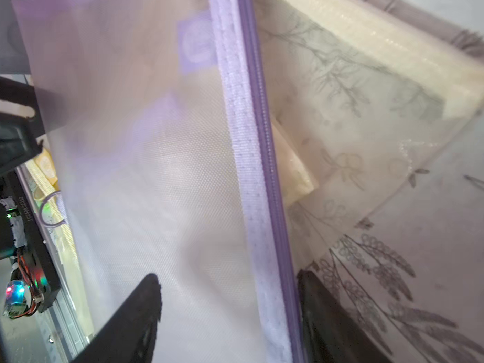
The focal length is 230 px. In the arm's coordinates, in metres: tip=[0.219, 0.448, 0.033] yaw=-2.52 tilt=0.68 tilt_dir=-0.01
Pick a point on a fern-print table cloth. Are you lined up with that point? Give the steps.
Fern-print table cloth: at (441, 271)
Going straight down, the gripper lands at: (243, 274)
Error right in the picture ≈ 0.067 m
Error up in the picture ≈ 0.020 m
Picture right, in the arm's axes = (cos(yaw), sin(yaw)) = (cos(-2.52), sin(-2.52)) = (-0.813, -0.582)
Picture up, in the arm's axes = (-sin(yaw), cos(yaw)) = (0.582, -0.813)
Move = error right · picture right + error up · picture up = 0.067 · (-0.813, -0.582) + 0.020 · (0.582, -0.813) = (-0.043, -0.055) m
New position = tip + move = (0.219, 0.448) + (-0.043, -0.055) = (0.176, 0.393) m
Length of the move = √((-0.043)² + (-0.055)²) = 0.070 m
Lined up (within 0.02 m)? 0.070 ≥ 0.02, so no
